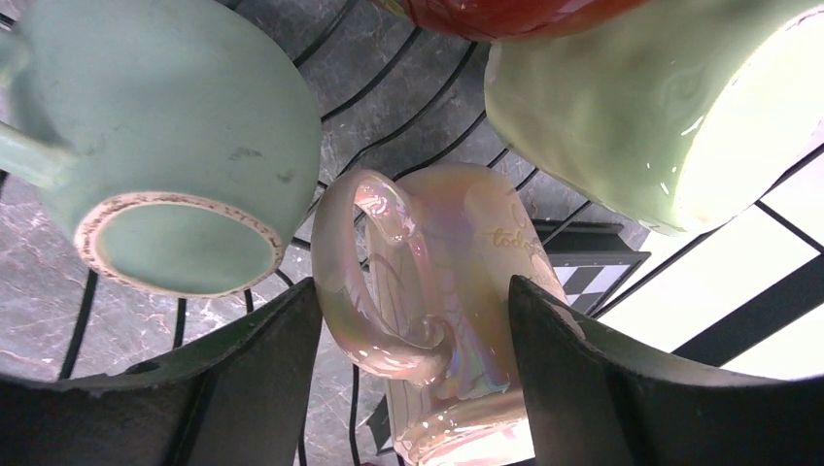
If the light green mug near 622,107 shifted slightly left in the frame, would the horizontal distance between the light green mug near 622,107 and the pearly pink mug near 437,252 shrink?
Yes

Suppose the pearly pink mug near 437,252 and the teal mug near 185,126 were shifted, keeping their distances from the camera, so it looked straight through both. Which would be at the back, the pearly pink mug near 437,252 or the teal mug near 185,126?
The pearly pink mug

Copying the photo's arrangement of the light green mug near 622,107 and the teal mug near 185,126 onto a shelf, which side would the teal mug near 185,126 occupy, right or left?
Left

If this photo were mirrored left-to-right, would the pearly pink mug near 437,252 then appear to the left of the teal mug near 185,126?
Yes

Cropping slivers off the image's lower edge, which object is lost sooner, the pearly pink mug near 437,252 or the light green mug near 622,107?
The pearly pink mug

Which direction should the teal mug near 185,126 be pushed, toward the camera or away from the camera, so it ends up the same distance from the lens as the pearly pink mug near 437,252?
Away from the camera

